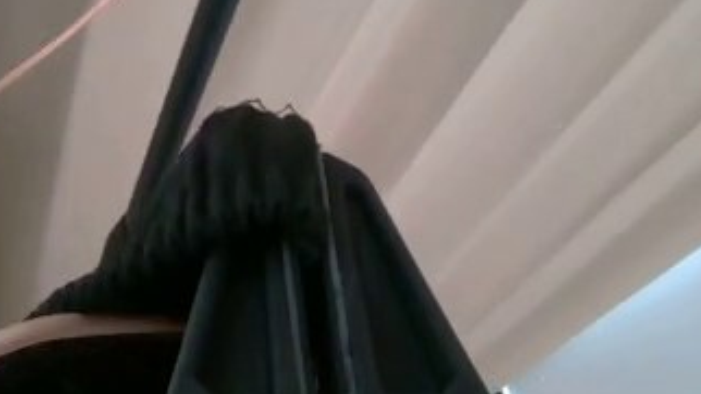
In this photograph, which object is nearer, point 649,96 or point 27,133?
point 27,133

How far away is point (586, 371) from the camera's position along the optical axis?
53.75 inches

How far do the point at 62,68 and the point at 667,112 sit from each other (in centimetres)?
69.6

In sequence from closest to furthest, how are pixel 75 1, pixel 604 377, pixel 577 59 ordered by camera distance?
pixel 75 1
pixel 577 59
pixel 604 377

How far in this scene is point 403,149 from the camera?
0.836m

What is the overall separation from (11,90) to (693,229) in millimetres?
987

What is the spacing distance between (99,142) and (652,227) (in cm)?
82.9

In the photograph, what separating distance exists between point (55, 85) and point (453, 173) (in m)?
0.483

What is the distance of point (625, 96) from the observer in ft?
2.811

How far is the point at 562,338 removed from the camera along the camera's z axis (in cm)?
138.3

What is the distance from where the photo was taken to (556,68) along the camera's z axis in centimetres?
79.0

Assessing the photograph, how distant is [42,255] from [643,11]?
0.712 metres

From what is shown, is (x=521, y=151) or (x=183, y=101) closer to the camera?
(x=183, y=101)

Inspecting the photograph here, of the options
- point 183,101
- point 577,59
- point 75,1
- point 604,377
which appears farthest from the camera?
point 604,377

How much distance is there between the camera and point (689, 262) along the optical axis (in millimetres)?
1230

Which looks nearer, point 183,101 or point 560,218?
point 183,101

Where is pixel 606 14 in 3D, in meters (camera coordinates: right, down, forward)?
(0.250, -0.181, 0.745)

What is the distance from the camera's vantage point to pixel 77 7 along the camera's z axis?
58.4 cm

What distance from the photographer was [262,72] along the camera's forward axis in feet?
2.313

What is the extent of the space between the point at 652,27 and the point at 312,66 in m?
0.355

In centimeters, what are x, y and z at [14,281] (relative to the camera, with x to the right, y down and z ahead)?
(-44.1, 11.2, 86.9)

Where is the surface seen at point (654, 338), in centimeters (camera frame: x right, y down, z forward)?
(50.4, 24.0, 126.4)

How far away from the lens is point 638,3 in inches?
29.37
